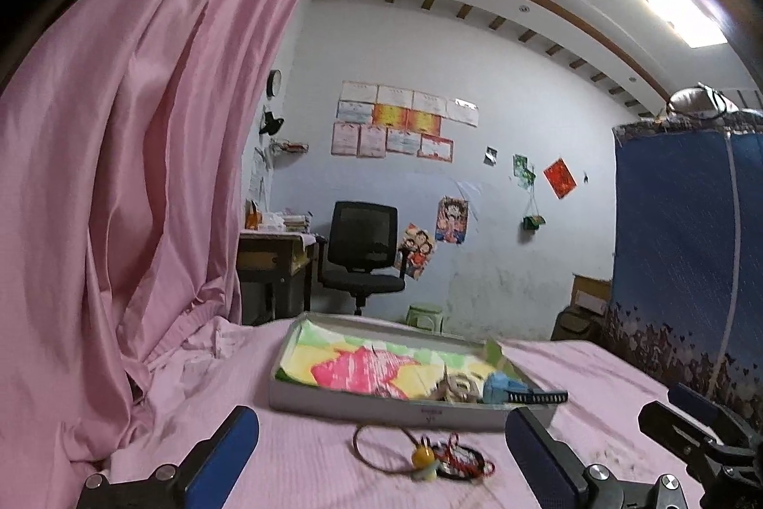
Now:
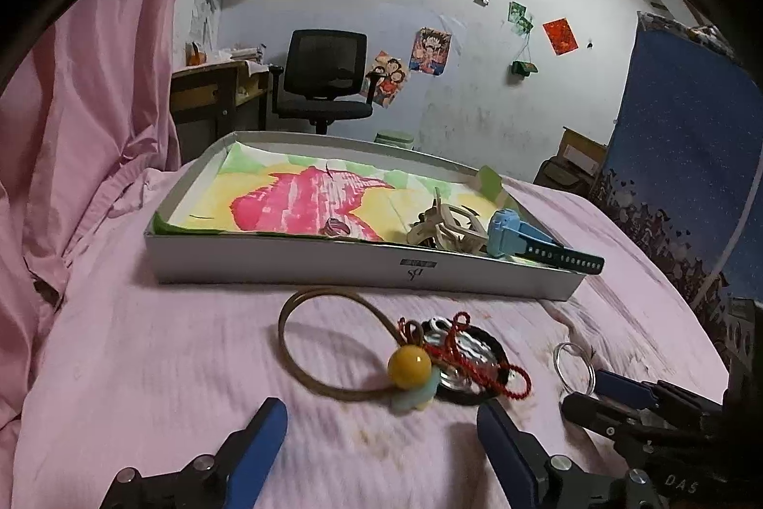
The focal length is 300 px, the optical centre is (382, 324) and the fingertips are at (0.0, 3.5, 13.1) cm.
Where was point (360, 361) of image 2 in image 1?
[396, 459]
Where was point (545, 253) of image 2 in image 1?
[522, 398]
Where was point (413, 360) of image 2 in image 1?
[424, 453]
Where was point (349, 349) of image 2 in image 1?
[390, 454]
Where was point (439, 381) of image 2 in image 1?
[439, 466]
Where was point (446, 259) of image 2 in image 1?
[448, 409]
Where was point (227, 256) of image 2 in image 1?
[321, 400]
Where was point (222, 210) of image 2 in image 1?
[305, 372]
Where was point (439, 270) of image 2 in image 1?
[444, 416]
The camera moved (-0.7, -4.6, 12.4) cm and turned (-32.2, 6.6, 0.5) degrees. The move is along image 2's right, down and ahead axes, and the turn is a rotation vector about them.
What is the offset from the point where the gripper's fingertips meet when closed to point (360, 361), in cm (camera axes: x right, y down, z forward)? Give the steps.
In image 1: (396, 459)
Lens distortion: too large to triangulate
Depth by eye ~ 13.7 cm
Right of the camera = (x - centre x) * depth / focal length = (360 - 382) * 13.7 / 300 = -1.0 cm
Down from the camera = (y - centre y) * depth / focal length = (361 - 324) * 13.7 / 300 = 1.7 cm
Offset = (right, down, depth) - fingertips = (-1.0, 1.7, 13.7) - (0.0, 3.5, 13.1) = (-1.0, -1.8, 0.6) cm
Between the fingers? maybe
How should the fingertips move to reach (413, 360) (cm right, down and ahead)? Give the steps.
In image 1: (424, 453)
Lens distortion: too large to triangulate
Depth by eye ~ 11.7 cm
Right of the camera = (x - centre x) * depth / focal length = (413 - 382) * 11.7 / 300 = 1.2 cm
Down from the camera = (y - centre y) * depth / focal length = (360 - 324) * 11.7 / 300 = 1.4 cm
Offset = (right, down, depth) - fingertips = (1.2, 1.4, 11.7) - (0.0, 3.5, 13.1) = (1.2, -2.1, -1.4) cm
Between the fingers? no
